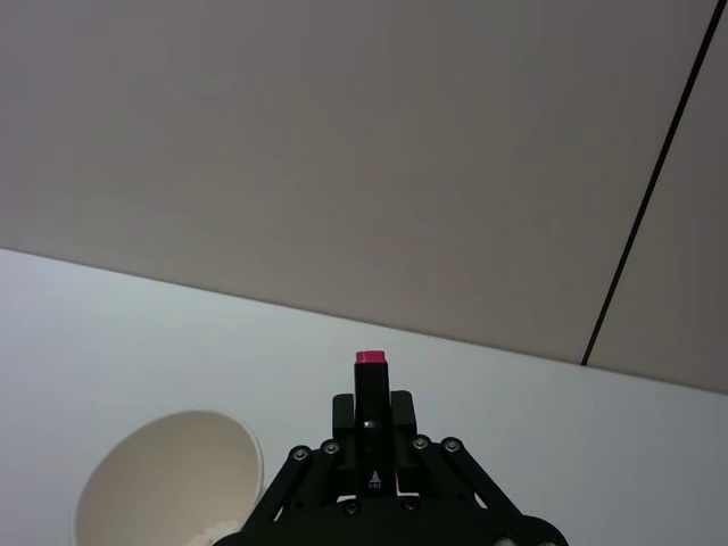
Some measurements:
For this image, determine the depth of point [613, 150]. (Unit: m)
I'd say 0.294 meters.

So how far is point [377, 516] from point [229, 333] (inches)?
14.7 inches

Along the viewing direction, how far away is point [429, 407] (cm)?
38.1 centimeters, roughly.

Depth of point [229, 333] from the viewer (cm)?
That's 45.8 centimeters.

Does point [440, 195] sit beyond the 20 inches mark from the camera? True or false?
False

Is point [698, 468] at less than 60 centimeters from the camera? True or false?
True

